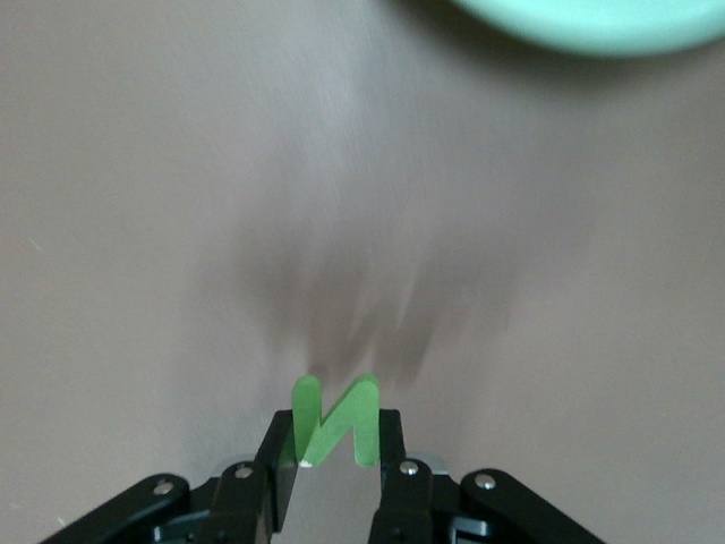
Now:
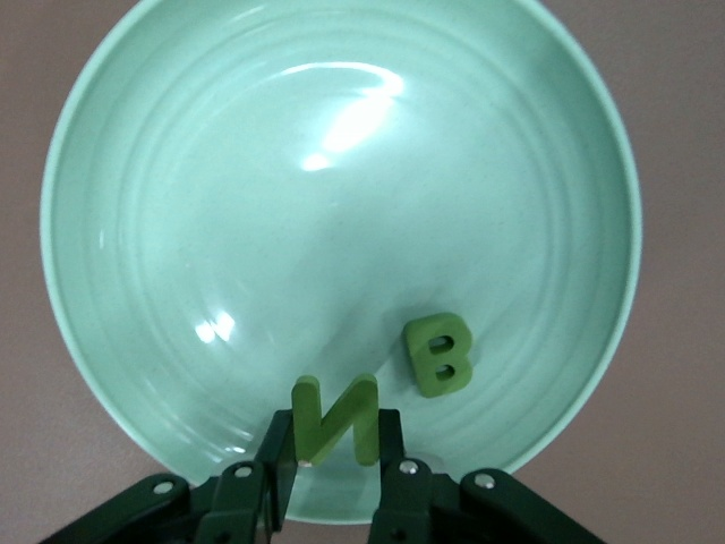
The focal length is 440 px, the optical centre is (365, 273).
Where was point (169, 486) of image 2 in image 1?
on the gripper
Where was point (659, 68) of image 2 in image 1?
out of view
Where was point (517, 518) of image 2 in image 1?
on the gripper
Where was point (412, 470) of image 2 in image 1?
on the gripper
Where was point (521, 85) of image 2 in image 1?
out of view
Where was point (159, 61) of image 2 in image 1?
out of view
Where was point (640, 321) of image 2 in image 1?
out of view
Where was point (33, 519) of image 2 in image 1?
[356, 236]
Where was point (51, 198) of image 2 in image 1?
out of view
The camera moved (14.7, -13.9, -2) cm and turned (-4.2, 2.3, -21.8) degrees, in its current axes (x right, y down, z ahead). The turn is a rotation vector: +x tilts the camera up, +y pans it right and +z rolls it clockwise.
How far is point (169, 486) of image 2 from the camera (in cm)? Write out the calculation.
Same point in image 1: it moves with the camera, so can't triangulate
Depth ≈ 10.8 cm
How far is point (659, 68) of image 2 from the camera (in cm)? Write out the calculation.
Same point in image 1: out of view, so can't triangulate
Depth ≈ 15.7 cm
